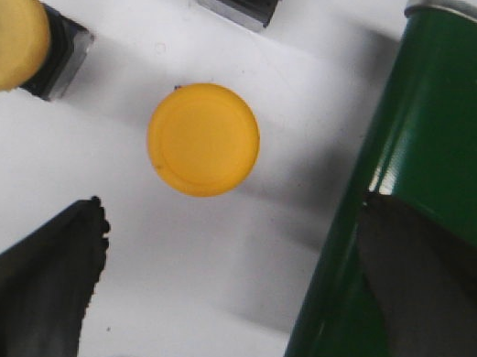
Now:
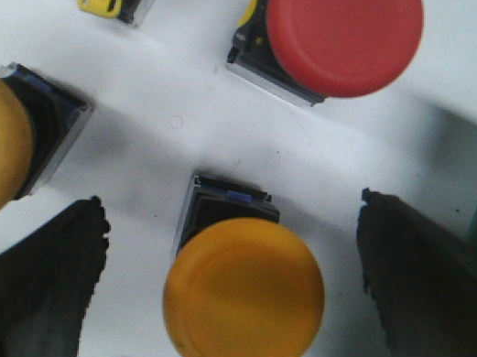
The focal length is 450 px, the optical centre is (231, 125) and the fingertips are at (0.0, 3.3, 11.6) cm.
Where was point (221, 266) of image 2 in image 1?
[185, 113]
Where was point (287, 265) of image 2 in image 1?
[231, 111]
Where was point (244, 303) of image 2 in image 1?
[202, 137]
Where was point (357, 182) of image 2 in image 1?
[308, 95]
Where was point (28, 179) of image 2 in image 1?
[48, 79]
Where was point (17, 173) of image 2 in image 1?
[41, 48]
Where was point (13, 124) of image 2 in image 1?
[36, 12]
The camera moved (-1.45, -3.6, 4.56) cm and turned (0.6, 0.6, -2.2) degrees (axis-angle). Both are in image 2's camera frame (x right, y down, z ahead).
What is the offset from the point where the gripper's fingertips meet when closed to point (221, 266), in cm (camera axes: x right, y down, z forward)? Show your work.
Same point in image 1: (185, 113)
Lens distortion: small
Corrected for the turn = (185, 113) rotated by (-0.6, -0.6, 2.2) degrees = (181, 116)
Shift in y = 116 - 266 = -150 px
Pixels from centre = 116 - 125 = -9 px
Depth = (focal length · move down - pixels from centre · move ahead) / shift = (450 · (-3.6) - (-9) · 4.56) / (-150) = (-1620 - (-41.04)) / (-150) = -1578.96 / (-150) = 10.5 cm
Right of the camera = (x - centre x) · depth / focal length = (221 - 231) · 10.5 / 450 = -0.2 cm
Down from the camera = (y - centre y) · depth / focal length = (266 - 125) · 10.5 / 450 = 3.3 cm
Offset = (right, down, depth) - fingertips = (-0.2, 3.3, 10.5) - (0.0, 3.3, 11.6) = (-0.2, 0.0, -1.1) cm
If I closed now, would that point be between the fingertips? yes
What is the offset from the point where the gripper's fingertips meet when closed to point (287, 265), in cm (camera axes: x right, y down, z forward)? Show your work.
Same point in image 1: (231, 111)
Lens distortion: small
Corrected for the turn = (231, 111) rotated by (-0.6, -0.6, 2.2) degrees = (227, 116)
Shift in y = 116 - 265 = -149 px
Pixels from centre = 116 - 125 = -9 px
Depth = (focal length · move down - pixels from centre · move ahead) / shift = (450 · (-3.6) - (-9) · 4.56) / (-149) = (-1620 - (-41.04)) / (-149) = -1578.96 / (-149) = 10.6 cm
Right of the camera = (x - centre x) · depth / focal length = (287 - 231) · 10.6 / 450 = 1.3 cm
Down from the camera = (y - centre y) · depth / focal length = (265 - 125) · 10.6 / 450 = 3.3 cm
Offset = (right, down, depth) - fingertips = (1.3, 3.3, 10.6) - (0.0, 3.3, 11.6) = (1.3, 0.0, -1.0) cm
If I closed now, would that point be between the fingertips? yes
